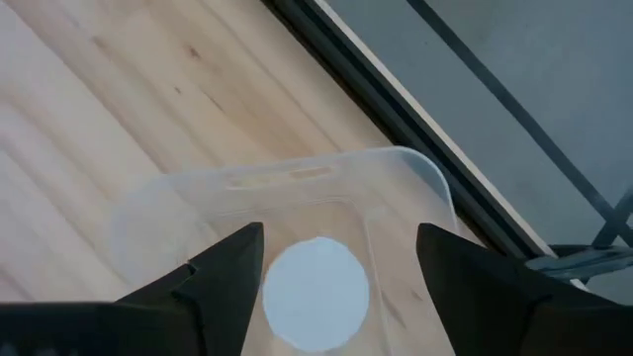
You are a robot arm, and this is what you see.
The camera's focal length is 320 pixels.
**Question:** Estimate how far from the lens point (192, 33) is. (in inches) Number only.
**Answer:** 8.9

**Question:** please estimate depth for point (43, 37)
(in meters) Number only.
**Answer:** 0.204

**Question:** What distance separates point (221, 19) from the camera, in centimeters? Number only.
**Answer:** 23.4

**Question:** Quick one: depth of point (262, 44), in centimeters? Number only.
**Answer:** 23.6

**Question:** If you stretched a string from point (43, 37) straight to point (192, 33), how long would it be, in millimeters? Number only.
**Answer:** 92

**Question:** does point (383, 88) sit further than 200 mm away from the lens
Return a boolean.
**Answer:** true

